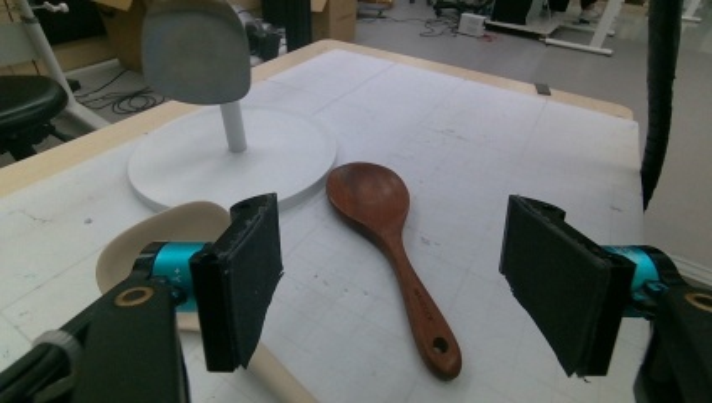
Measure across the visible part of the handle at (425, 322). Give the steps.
True span ≈ 11.2 cm
Edges: (382, 235), (452, 376)
Span in pixels = √((452 − 382)² + (376 − 235)²) = 157 px
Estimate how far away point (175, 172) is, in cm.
34.7
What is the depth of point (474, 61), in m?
2.691
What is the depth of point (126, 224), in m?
0.305
